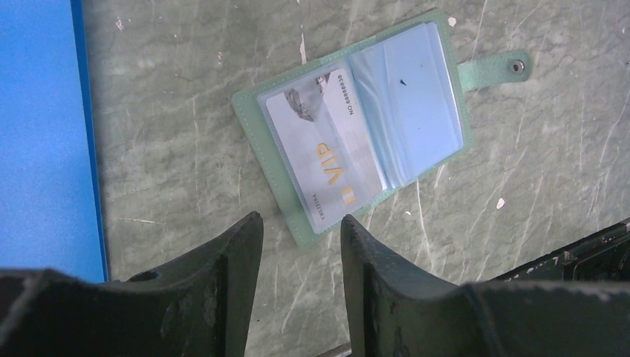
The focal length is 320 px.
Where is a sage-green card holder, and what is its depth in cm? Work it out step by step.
Pixel: (355, 122)
Edge pixels: (362, 41), (423, 174)
Size in the image = sqrt((423 - 362)**2 + (174 - 41)**2) = 146 px
Actual size ~ 10.0 cm
Distance = focal length * actual size / size in the image = 320 * 10.0 / 146 = 21.9 cm
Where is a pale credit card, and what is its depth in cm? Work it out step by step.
Pixel: (316, 111)
Edge pixels: (303, 78), (353, 210)
Size in the image = sqrt((353 - 303)**2 + (210 - 78)**2) = 141 px
Actual size ~ 9.0 cm
Distance = focal length * actual size / size in the image = 320 * 9.0 / 141 = 20.4 cm
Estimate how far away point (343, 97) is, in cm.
19.6
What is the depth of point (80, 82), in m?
0.136
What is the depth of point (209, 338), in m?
0.076
